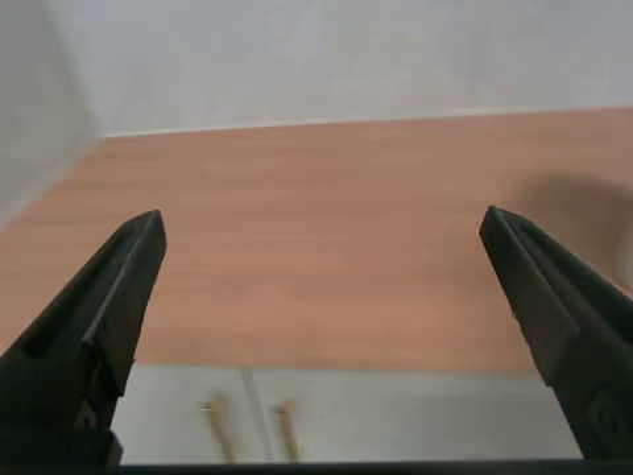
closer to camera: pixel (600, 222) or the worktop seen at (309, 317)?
The worktop seen at (309, 317)
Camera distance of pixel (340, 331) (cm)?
42.5 centimetres
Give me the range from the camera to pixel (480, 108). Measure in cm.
85.4 centimetres
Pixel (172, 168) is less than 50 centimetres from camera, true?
No
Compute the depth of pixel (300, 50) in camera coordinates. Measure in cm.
79.8 centimetres
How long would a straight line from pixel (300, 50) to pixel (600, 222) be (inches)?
22.2 inches
